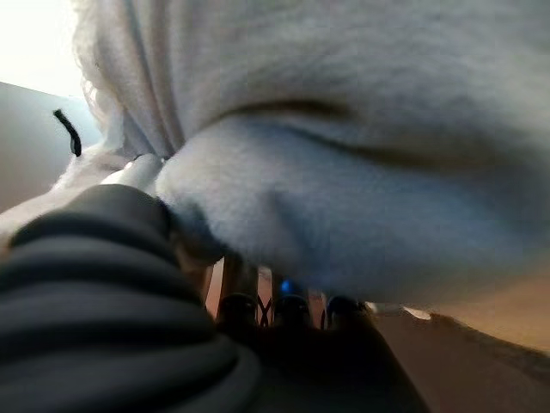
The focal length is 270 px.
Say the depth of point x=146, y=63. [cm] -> 9.5
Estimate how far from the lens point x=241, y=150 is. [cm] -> 7.1
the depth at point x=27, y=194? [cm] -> 73.0
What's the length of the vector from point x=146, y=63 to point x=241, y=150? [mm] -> 53
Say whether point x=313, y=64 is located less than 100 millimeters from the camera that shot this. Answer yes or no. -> Yes.
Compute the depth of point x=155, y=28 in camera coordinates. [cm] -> 8.7
